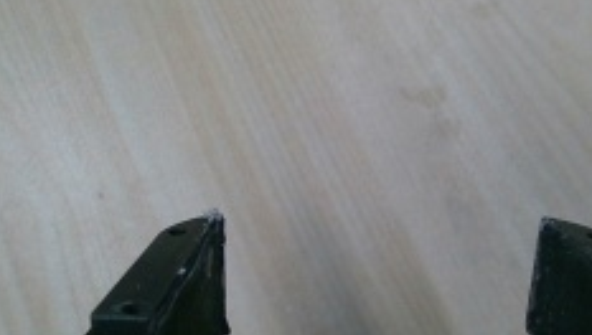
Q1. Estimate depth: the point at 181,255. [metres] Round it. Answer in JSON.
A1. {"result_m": 0.08}

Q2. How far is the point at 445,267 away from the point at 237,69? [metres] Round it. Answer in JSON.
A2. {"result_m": 0.08}

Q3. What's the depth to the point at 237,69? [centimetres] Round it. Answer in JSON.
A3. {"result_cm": 16}

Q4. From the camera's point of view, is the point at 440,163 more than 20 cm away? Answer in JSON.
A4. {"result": false}

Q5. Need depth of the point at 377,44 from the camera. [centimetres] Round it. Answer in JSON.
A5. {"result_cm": 16}

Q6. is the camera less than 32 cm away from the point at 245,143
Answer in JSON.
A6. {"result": true}

